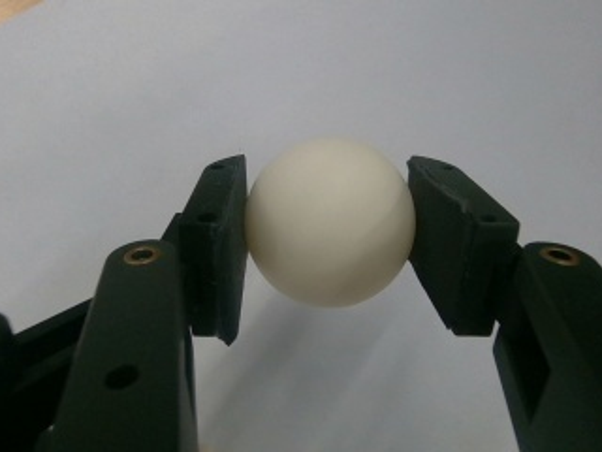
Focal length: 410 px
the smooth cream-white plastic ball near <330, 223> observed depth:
8.9 cm
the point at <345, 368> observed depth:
14.6 cm
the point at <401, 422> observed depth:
14.0 cm
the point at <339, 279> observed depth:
9.2 cm
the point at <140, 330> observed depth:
5.9 cm
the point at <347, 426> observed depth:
13.7 cm
